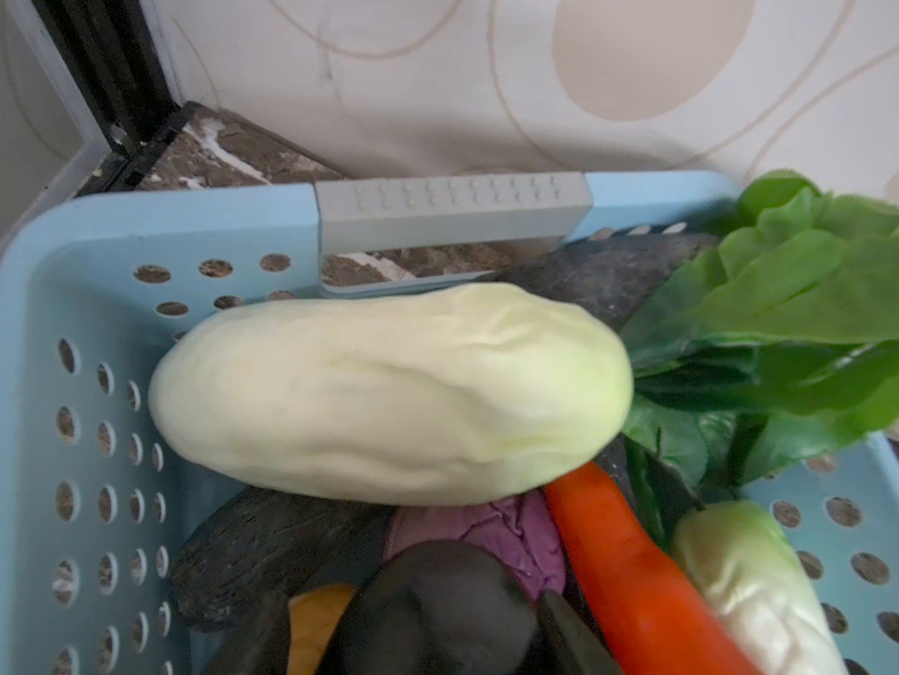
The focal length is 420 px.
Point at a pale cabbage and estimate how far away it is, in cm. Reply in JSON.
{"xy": [390, 392], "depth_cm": 9.0}
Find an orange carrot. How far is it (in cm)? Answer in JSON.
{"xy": [643, 586], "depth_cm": 10.8}
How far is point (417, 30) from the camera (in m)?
0.163
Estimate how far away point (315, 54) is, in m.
0.184
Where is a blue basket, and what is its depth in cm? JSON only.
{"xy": [24, 457], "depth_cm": 7.8}
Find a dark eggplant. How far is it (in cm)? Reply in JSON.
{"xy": [429, 638], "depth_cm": 7.0}
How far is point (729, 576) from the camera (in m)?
0.118
